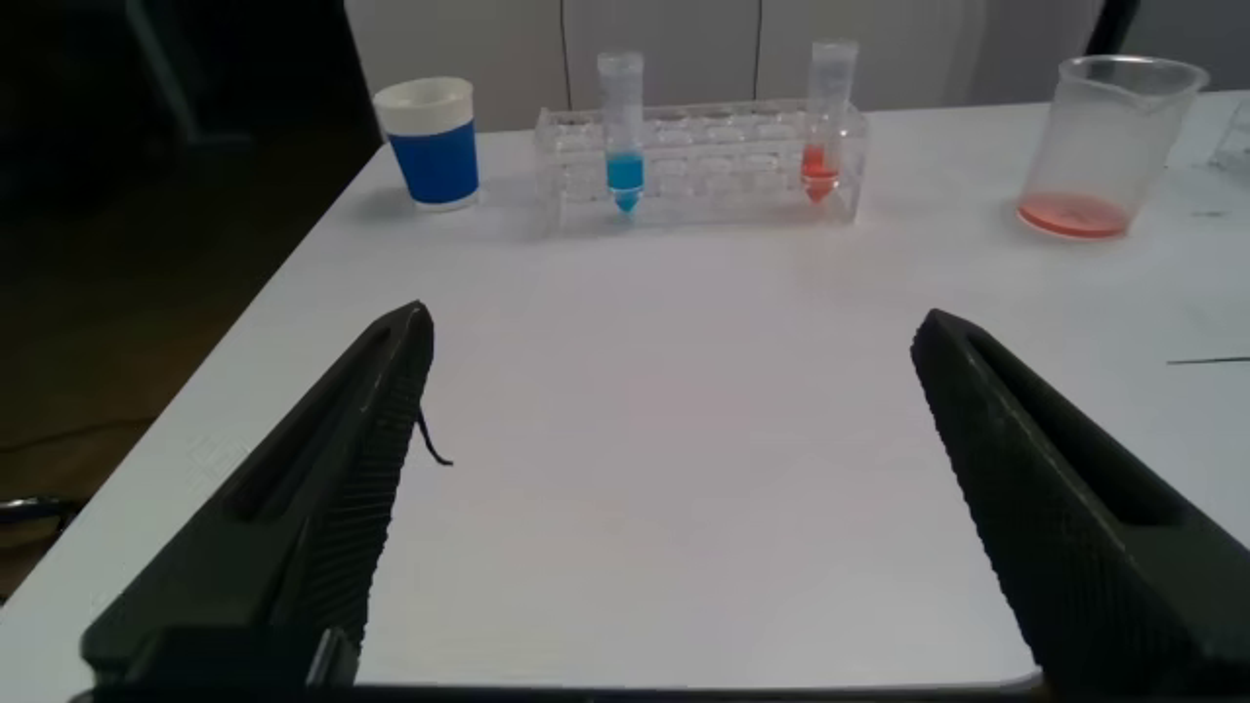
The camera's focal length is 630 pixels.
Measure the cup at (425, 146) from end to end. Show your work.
Physical size ~ 10.9 cm
Edge pixels: (421, 78), (430, 210)
Apparent size = sqrt((430 - 421)**2 + (210 - 78)**2) = 132 px
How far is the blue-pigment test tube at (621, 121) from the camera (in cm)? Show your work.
Physical size ~ 10.7 cm
Edge pixels: (621, 53), (621, 209)
Apparent size = 209 - 53 = 156 px
Depth = focal length * physical size / apparent size = 630 * 10.7 / 156 = 43.2 cm
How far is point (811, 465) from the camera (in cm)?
29.4
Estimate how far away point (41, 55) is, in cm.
257.9
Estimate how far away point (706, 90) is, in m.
1.345
